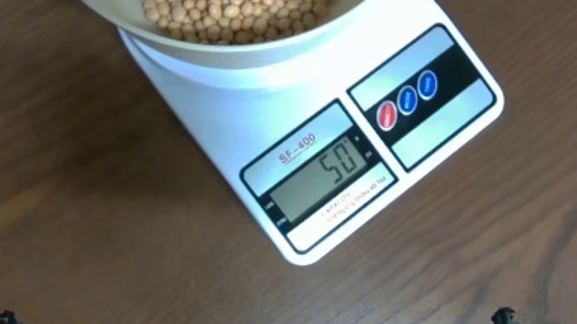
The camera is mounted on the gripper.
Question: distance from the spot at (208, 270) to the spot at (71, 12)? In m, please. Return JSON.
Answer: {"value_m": 0.172}

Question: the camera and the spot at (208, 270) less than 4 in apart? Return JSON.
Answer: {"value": false}

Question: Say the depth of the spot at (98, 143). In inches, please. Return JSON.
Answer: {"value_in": 10.7}

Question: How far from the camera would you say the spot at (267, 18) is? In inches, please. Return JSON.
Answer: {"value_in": 9.6}

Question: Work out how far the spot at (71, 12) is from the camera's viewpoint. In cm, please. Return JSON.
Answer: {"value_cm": 28.5}

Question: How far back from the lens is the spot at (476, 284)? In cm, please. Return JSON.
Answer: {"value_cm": 27.0}

